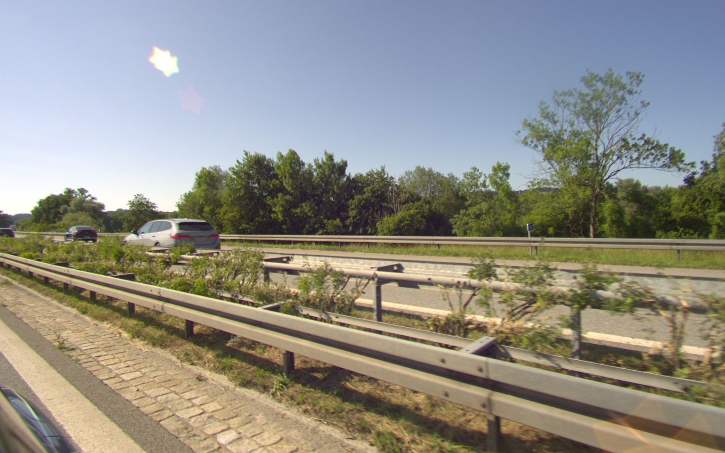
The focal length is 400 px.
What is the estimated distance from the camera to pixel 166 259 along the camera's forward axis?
23.2 feet

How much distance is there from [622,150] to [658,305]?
36.8 meters

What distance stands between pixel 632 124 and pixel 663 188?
5.46 m

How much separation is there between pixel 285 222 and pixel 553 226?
1298 inches

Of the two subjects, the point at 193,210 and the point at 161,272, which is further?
the point at 193,210

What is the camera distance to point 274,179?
56.1m

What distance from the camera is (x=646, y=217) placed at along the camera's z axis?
1266 inches

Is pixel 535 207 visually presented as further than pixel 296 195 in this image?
No

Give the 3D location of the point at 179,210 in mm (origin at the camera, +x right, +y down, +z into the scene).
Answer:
(-32680, -2774, 69835)

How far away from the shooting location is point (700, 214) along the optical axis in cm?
2889

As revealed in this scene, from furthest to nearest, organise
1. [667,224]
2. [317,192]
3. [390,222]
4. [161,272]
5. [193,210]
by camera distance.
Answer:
1. [193,210]
2. [317,192]
3. [390,222]
4. [667,224]
5. [161,272]

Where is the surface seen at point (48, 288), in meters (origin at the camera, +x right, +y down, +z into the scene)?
(-7.68, 1.48, 9.50)

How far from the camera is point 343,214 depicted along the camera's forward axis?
52781mm

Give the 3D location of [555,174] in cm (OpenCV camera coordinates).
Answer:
(1664, -440, 3481)

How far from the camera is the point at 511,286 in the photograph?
130 inches

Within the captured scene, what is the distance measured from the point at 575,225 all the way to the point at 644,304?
3921cm

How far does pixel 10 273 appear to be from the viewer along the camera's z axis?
1288cm

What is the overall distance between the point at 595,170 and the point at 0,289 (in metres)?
38.4

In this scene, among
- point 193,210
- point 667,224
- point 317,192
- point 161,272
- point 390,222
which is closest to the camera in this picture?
point 161,272

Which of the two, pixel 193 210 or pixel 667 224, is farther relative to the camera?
pixel 193 210

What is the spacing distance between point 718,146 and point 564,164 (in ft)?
31.2

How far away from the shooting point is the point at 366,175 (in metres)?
52.8

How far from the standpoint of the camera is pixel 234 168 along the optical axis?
54261 millimetres
